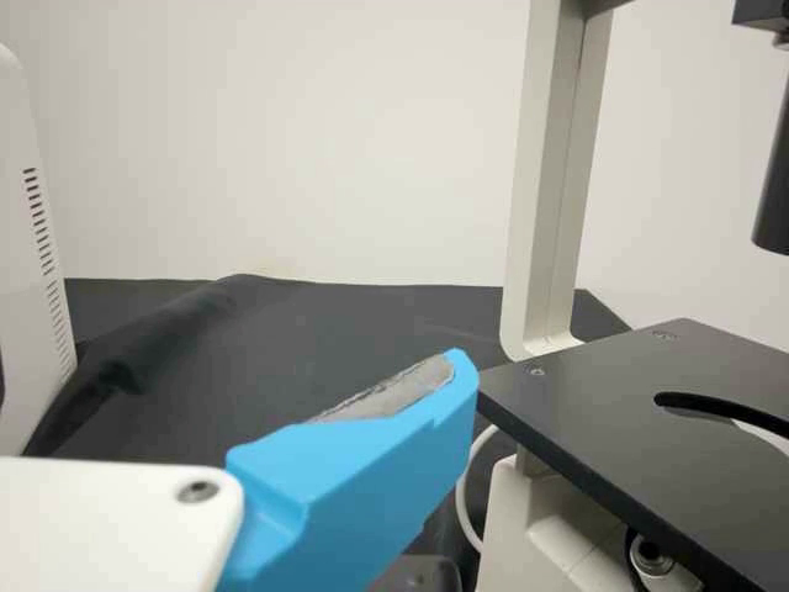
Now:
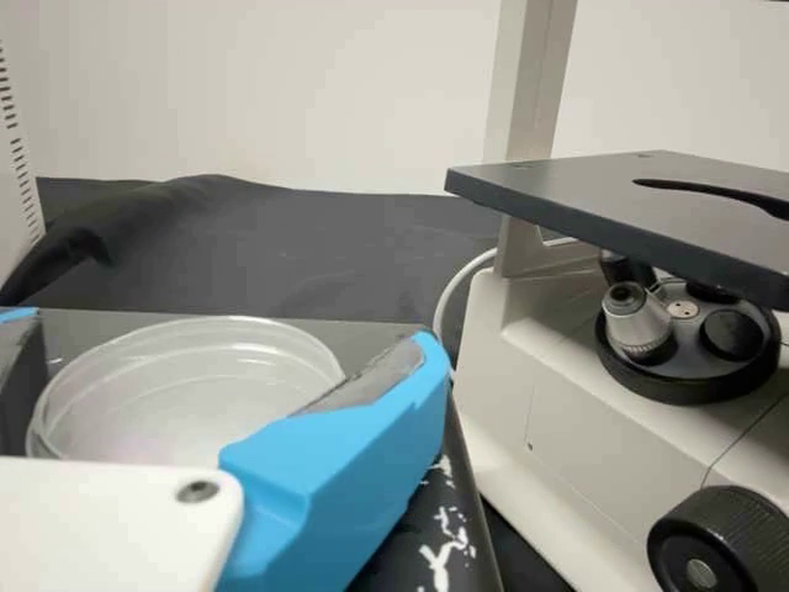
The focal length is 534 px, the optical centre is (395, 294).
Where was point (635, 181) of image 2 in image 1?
[657, 399]
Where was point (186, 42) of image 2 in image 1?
[215, 153]
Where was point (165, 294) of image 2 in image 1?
[190, 429]
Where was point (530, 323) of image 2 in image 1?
[556, 522]
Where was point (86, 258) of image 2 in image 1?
[116, 391]
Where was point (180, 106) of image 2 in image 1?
[209, 210]
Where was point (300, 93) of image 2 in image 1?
[322, 194]
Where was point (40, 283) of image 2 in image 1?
[72, 423]
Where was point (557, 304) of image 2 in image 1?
[585, 493]
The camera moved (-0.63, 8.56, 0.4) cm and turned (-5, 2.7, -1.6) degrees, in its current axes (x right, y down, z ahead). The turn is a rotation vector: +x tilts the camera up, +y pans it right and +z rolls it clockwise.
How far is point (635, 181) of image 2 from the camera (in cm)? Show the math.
Match in image 1: (657, 399)
Lens distortion: small
Without the rotation = (657, 399) rotated by (5, -2.7, 1.6) degrees = (621, 356)
Shift in y = 356 - 181 = 175 px
Pixels from centre = 356 - 294 = 62 px
Depth = (focal length * move down - pixels from centre * move ahead) / shift = (534 * 8.56 - 62 * 0.4) / 175 = (4571.04 - 24.8) / 175 = 4546.24 / 175 = 26.0 cm
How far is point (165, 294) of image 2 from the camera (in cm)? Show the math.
Match in image 1: (190, 429)
Lens distortion: small
Without the rotation = (190, 429) rotated by (5, -2.7, 1.6) degrees = (161, 376)
Shift in y = 376 - 294 = 82 px
Pixels from centre = 376 - 294 = 82 px
Depth = (focal length * move down - pixels from centre * move ahead) / shift = (534 * 8.56 - 82 * 0.4) / 82 = (4571.04 - 32.8) / 82 = 4538.24 / 82 = 55.3 cm
